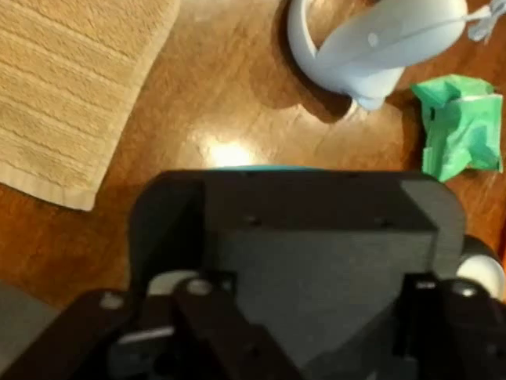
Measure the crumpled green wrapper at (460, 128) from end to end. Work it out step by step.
Actual size: about 6.8 cm
Edges: (454, 75), (466, 168)
Apparent size = sqrt((466 - 454)^2 + (168 - 75)^2) = 94 px
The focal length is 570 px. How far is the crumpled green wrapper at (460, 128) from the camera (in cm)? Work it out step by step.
Distance from the camera = focal length * actual size / apparent size = 570 * 6.8 / 94 = 41.2 cm
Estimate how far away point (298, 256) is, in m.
0.14
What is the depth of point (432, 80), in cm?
40.5
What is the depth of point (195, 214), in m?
0.17
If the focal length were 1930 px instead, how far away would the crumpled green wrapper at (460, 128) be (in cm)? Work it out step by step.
Distance from the camera = focal length * actual size / apparent size = 1930 * 6.8 / 94 = 139.6 cm
